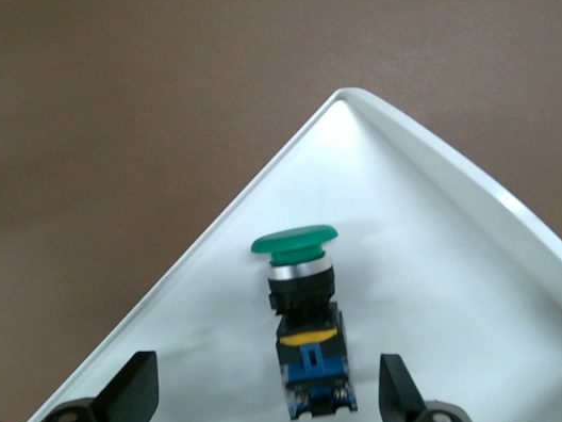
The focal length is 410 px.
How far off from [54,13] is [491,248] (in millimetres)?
315

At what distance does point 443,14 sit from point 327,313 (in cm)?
21.0

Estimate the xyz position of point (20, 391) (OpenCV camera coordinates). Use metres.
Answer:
(-0.194, 0.135, 0.312)

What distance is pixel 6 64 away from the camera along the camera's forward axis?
0.30 meters

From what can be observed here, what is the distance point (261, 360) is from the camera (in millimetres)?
213

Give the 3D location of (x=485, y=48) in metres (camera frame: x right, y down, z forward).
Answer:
(0.133, -0.106, 0.261)

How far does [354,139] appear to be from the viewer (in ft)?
0.64

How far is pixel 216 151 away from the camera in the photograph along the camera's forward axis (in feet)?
0.93

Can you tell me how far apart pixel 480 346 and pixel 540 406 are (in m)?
0.04

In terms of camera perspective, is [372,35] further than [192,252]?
Yes

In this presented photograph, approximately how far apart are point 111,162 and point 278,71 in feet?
0.43

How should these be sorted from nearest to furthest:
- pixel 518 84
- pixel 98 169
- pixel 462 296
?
pixel 462 296
pixel 518 84
pixel 98 169

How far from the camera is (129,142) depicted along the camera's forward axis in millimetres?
291

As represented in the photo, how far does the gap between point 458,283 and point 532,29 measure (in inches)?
7.10

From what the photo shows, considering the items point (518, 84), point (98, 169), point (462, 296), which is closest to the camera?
point (462, 296)

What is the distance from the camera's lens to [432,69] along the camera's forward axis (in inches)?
10.46

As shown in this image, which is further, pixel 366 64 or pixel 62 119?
pixel 62 119

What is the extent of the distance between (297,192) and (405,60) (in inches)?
5.25

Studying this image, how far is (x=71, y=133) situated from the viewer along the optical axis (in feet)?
0.97

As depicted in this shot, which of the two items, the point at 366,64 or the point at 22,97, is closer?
the point at 366,64

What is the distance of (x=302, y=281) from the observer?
0.575ft

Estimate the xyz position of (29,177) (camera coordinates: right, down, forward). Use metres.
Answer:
(-0.179, -0.024, 0.300)

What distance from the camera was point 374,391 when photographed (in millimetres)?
208
